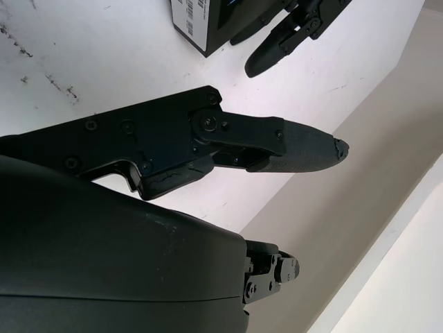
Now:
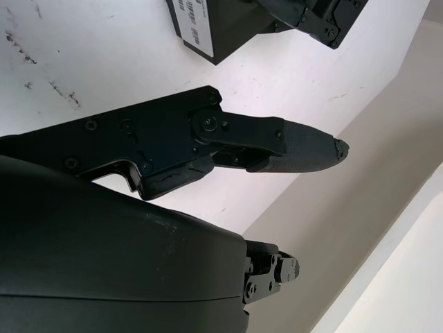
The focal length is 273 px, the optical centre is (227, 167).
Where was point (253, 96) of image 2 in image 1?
[253, 88]
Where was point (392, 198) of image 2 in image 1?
[393, 189]
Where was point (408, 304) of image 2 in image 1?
[410, 294]
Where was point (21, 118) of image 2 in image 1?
[18, 114]
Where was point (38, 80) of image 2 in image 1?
[34, 74]
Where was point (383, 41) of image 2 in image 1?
[382, 30]
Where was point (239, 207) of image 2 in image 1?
[241, 201]
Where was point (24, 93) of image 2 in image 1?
[21, 88]
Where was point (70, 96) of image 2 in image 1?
[68, 90]
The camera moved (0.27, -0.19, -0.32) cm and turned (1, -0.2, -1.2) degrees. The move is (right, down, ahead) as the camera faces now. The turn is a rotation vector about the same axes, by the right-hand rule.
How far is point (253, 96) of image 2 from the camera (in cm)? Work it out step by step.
Match in image 1: (253, 88)
Lens distortion: small
Corrected for the turn = (253, 88) rotated by (-1, 0.2, 1.2) degrees = (255, 94)
Shift in x = 255 - 253 = 2 px, too small to triangulate
Depth by eye ≈ 39.2 cm
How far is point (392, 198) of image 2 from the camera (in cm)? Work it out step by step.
Match in image 1: (393, 189)
Lens distortion: small
Corrected for the turn = (393, 189) rotated by (-1, 0.2, 1.2) degrees = (394, 197)
Shift in x = 394 - 392 = 2 px, too small to triangulate
Depth by eye ≈ 91.9 cm
